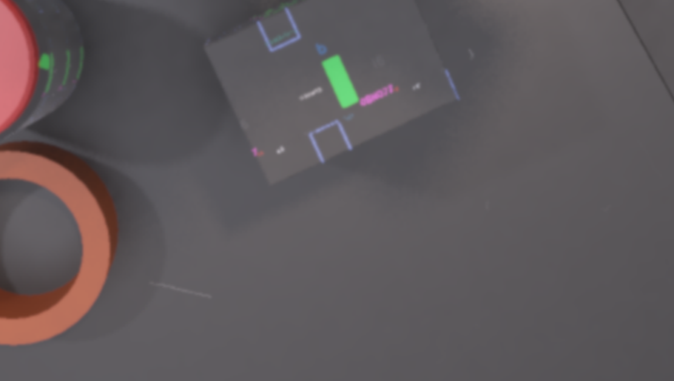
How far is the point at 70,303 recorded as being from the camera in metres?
0.537

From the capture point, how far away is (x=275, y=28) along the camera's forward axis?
41.8 cm

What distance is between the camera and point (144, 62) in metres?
0.567

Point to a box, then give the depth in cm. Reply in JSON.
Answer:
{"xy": [330, 70], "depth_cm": 42.3}

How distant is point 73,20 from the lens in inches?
21.33

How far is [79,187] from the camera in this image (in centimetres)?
52.7

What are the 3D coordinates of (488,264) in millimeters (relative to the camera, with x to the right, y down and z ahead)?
(87, 43, 609)

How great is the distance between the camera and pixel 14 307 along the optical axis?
21.85 inches

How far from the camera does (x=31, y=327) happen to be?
1.760ft

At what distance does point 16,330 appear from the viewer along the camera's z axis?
536mm

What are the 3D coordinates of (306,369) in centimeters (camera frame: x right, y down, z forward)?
(-1.8, 10.5, 60.8)

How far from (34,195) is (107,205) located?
0.050 meters
